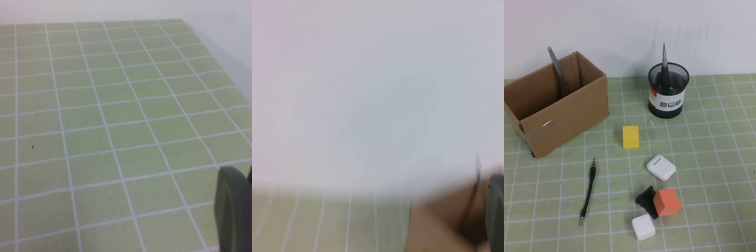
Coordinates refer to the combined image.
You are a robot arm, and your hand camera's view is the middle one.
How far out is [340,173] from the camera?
0.60 metres

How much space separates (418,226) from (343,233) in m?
0.17

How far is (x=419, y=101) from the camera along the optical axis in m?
0.52

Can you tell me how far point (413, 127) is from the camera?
0.54 metres

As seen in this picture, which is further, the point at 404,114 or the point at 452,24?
the point at 404,114

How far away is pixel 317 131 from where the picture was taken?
552 mm

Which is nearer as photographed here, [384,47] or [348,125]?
[384,47]

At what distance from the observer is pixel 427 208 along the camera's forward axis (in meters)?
0.42

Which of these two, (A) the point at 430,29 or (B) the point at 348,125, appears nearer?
(A) the point at 430,29

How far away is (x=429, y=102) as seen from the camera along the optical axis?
519mm

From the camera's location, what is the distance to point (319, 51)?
0.48m

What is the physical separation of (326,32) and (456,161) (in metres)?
0.31

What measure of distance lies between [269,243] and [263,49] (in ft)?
0.98

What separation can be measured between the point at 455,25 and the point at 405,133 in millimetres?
190

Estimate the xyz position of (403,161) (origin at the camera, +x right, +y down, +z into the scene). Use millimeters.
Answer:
(46, 65, 577)

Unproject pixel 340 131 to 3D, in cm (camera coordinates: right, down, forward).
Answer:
(-6.5, 1.0, 55.0)

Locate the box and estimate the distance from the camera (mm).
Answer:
[441, 226], 385 mm

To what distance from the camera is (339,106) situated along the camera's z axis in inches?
20.71
